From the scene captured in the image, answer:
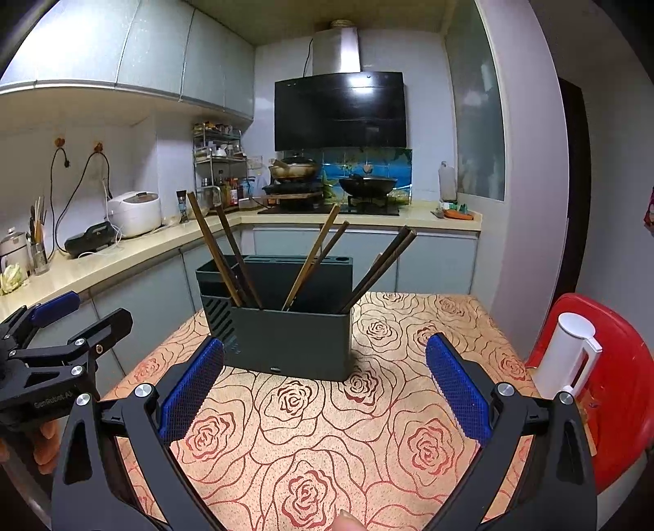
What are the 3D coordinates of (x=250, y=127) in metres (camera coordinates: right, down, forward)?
(-0.552, -1.047, 1.609)

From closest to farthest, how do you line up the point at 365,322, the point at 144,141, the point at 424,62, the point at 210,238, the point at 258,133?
the point at 210,238
the point at 365,322
the point at 144,141
the point at 424,62
the point at 258,133

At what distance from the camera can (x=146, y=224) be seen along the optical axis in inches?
37.72

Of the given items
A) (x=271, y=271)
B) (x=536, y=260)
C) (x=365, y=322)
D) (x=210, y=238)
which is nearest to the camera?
(x=210, y=238)

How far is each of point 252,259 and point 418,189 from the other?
1.45 m

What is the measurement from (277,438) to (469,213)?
1245 mm

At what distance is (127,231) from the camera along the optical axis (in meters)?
0.89

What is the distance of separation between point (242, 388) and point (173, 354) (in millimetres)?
167

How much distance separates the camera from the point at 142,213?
3.011 feet

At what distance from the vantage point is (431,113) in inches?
51.22

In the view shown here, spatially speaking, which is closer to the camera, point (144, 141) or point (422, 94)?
point (144, 141)

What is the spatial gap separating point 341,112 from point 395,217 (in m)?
0.80

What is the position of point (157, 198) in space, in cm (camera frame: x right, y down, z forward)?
(-82.8, -34.5, 100.9)

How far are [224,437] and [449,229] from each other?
1.11 m

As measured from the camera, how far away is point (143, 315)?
2.245ft

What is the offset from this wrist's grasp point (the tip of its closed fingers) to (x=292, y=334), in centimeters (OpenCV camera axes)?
(-4.2, 4.9, 18.6)

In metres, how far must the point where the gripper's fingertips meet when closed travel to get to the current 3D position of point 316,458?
0.19

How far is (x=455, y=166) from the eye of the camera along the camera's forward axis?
1375 mm

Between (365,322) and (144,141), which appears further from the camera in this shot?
(144,141)

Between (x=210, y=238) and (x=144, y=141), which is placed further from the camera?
(x=144, y=141)

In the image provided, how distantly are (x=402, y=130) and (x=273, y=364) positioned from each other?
1464mm

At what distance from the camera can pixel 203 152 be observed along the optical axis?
1.29 m

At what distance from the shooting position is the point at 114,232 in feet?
2.75

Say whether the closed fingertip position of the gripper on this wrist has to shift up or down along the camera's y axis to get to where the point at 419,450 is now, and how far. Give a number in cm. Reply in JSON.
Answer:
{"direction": "down", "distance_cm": 16.8}

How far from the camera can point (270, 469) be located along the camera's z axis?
199mm

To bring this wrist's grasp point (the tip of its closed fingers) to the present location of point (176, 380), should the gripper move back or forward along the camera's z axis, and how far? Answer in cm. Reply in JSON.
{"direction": "back", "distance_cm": 5.6}

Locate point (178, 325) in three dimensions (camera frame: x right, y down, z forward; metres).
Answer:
(-0.580, 0.228, 0.856)
